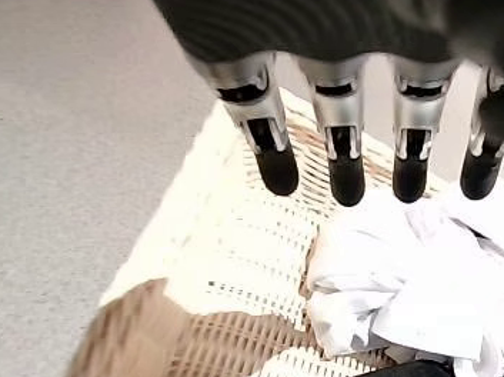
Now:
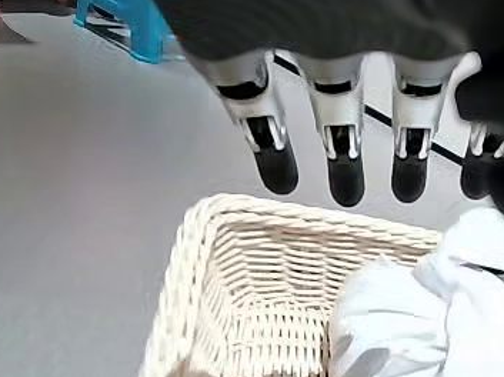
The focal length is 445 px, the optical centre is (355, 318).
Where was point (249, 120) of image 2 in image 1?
on the gripper
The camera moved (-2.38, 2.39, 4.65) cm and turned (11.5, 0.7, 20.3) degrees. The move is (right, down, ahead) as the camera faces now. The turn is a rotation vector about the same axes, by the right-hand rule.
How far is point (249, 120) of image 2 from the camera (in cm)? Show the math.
In image 1: it moves with the camera, so can't triangulate
Depth by eye ≈ 13.8 cm
